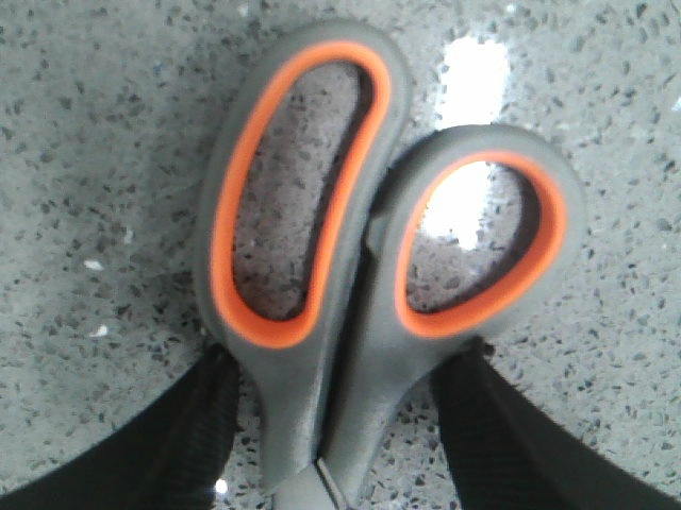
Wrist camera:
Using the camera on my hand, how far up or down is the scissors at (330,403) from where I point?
0.3 inches down
